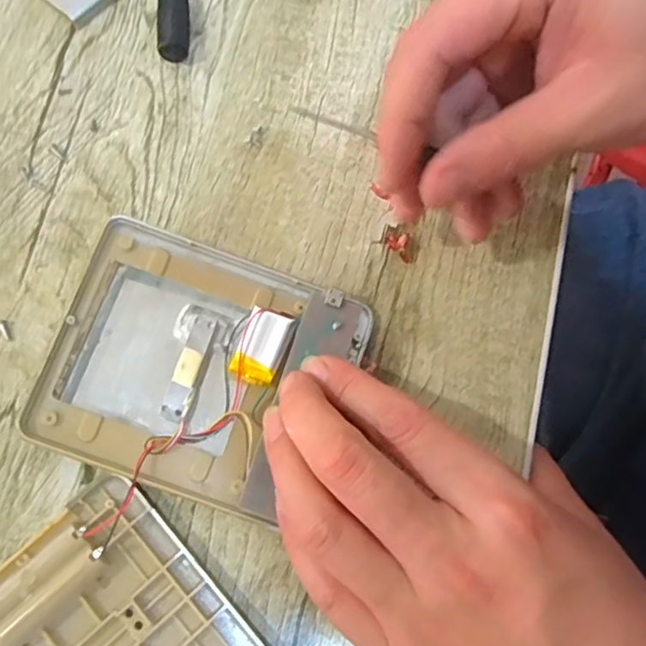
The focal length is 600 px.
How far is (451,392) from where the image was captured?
0.869 feet

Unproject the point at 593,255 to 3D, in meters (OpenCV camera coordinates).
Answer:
(0.171, -0.042, 0.399)

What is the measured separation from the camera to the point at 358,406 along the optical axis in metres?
0.227

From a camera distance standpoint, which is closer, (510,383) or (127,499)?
(127,499)

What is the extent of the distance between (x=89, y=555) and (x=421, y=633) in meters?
0.128

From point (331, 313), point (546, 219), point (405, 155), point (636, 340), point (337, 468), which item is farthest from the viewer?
point (636, 340)

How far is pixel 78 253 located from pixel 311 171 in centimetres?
11.7

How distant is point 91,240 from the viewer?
0.278 metres

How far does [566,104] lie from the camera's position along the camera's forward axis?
20.9cm

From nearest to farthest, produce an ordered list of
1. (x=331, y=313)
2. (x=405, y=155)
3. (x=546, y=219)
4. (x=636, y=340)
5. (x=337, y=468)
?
1. (x=337, y=468)
2. (x=405, y=155)
3. (x=331, y=313)
4. (x=546, y=219)
5. (x=636, y=340)

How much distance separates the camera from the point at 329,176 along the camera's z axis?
0.293 m

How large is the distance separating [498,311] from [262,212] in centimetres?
11.8

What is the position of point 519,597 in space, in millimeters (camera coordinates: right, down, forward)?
(62, 87, 190)

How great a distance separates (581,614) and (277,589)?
0.111 metres

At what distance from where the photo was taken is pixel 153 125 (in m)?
0.297

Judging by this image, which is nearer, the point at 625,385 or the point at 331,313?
the point at 331,313

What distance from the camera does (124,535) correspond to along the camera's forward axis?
23.5cm

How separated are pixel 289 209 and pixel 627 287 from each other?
0.235 meters

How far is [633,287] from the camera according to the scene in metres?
0.396

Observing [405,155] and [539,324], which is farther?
[539,324]

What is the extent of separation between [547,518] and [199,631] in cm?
13.8

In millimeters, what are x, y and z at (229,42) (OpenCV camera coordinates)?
(-49, -143, 312)

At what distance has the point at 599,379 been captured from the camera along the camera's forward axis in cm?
40.0
